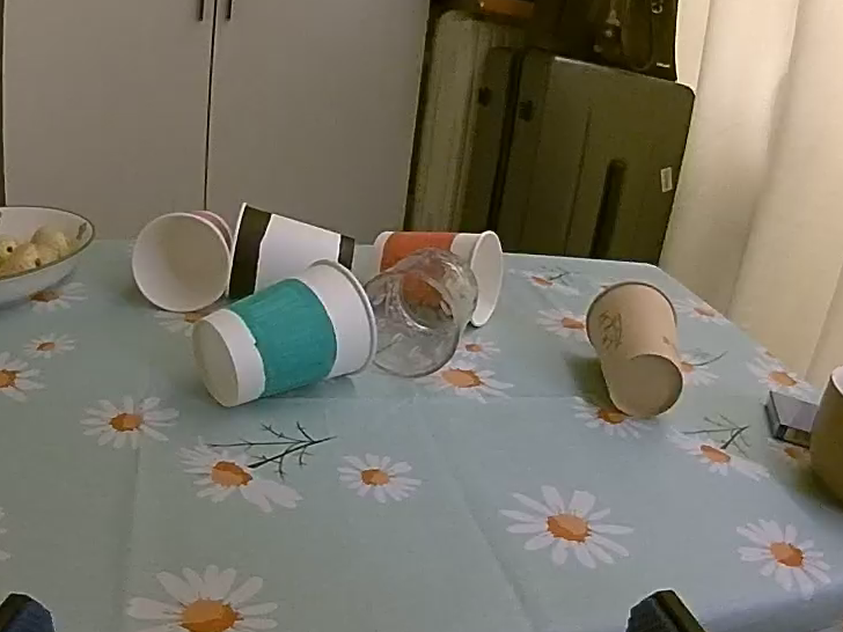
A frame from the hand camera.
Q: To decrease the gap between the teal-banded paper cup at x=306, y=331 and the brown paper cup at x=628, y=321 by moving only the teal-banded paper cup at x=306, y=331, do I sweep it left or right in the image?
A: right
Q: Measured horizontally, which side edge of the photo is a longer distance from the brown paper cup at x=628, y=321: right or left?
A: left
